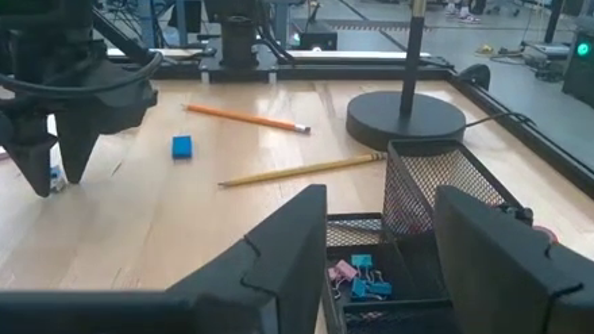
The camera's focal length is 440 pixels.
The spot at (390,263) or the blue eraser seen at (182,146): which one is nearer the camera? -> The spot at (390,263).
Give the depth of the spot at (448,244) relative to the camera. In millimetres, please. -> 94 mm.
quick q: the spot at (127,2) under 3000 mm from the cam? -> Yep.
Need depth of the spot at (519,8) from the camera. In millimetres, please. -> 4274 mm.
Estimate depth: the spot at (116,93). In millimetres, please. -> 366 mm.
What distance is the spot at (537,7) from the camera at, in millimetres? -> 3937 mm.
Estimate depth: the spot at (169,283). In millimetres, please. -> 332 mm.
